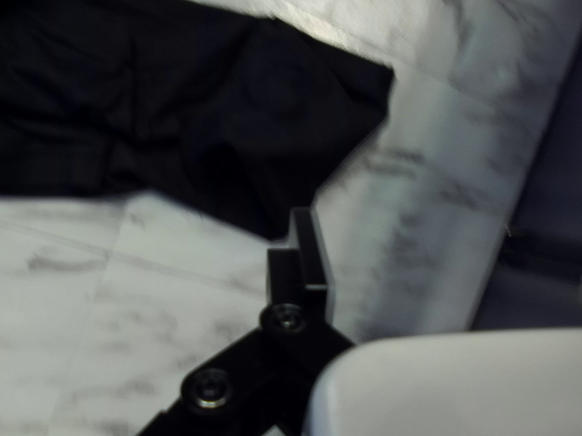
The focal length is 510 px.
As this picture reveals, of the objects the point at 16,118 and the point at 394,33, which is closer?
the point at 16,118

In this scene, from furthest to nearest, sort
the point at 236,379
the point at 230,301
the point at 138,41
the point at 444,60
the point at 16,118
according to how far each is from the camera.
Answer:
the point at 444,60 > the point at 230,301 > the point at 138,41 > the point at 16,118 > the point at 236,379

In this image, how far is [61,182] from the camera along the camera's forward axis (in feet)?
1.466

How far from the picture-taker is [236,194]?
0.523 metres

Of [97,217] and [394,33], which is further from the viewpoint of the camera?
[394,33]

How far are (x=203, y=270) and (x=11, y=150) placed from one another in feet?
0.713

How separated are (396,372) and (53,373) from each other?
1.636 ft

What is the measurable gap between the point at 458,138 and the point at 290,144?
0.876ft

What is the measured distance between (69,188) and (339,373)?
1.446 ft

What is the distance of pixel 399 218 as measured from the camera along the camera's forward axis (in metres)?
0.619

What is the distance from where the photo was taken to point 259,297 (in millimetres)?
561

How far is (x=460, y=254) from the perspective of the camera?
2.177ft

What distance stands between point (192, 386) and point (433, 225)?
58.2 centimetres

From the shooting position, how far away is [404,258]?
24.84 inches

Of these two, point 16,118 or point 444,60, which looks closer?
point 16,118

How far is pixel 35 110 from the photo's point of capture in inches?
16.45

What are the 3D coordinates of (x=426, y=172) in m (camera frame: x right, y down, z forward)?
(0.160, -0.055, 0.624)

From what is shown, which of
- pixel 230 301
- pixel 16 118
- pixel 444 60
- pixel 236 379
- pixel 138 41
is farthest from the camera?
pixel 444 60

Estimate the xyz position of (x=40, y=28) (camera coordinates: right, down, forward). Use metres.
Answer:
(-0.212, -0.161, 0.414)

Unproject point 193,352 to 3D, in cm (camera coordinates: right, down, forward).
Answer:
(-10.5, 14.5, 53.9)

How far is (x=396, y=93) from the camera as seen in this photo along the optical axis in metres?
0.592

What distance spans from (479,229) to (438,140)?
5.15 inches

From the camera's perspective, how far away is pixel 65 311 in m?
0.480
